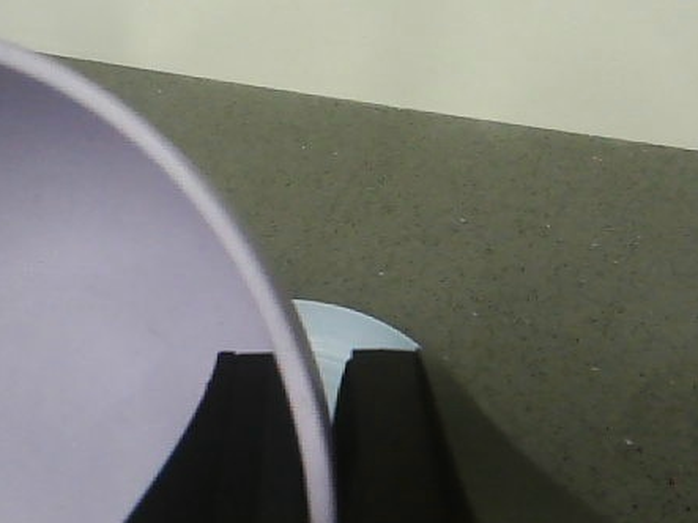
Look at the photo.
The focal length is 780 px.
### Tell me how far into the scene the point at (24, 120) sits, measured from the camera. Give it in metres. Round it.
Maybe 0.12 metres.

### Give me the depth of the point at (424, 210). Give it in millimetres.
About 582 millimetres from the camera.

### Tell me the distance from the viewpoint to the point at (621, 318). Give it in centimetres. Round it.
49 centimetres.

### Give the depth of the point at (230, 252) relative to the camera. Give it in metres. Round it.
0.10 metres or so.

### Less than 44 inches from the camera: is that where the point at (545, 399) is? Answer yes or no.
Yes

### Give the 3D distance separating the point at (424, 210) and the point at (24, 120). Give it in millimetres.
About 472 millimetres.

